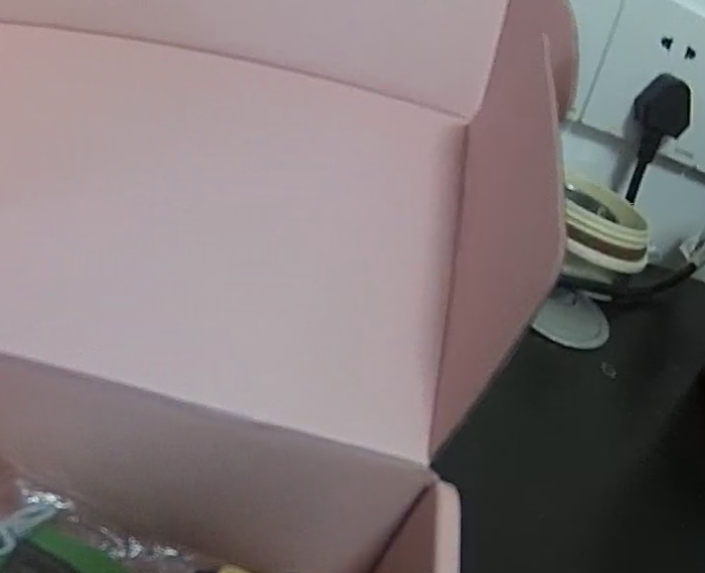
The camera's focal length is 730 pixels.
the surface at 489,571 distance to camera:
213 millimeters.
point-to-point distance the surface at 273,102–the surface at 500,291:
93 millimeters.
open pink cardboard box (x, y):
137,218
